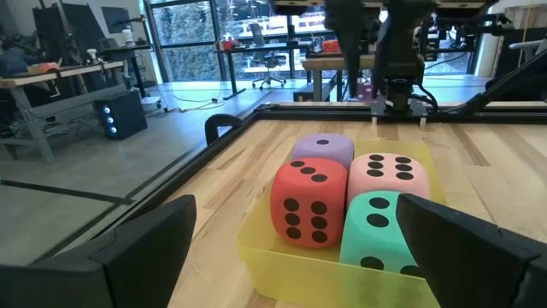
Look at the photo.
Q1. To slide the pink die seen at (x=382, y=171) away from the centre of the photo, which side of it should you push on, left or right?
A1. Left.

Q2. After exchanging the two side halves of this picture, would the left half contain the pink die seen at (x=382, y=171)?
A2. Yes.

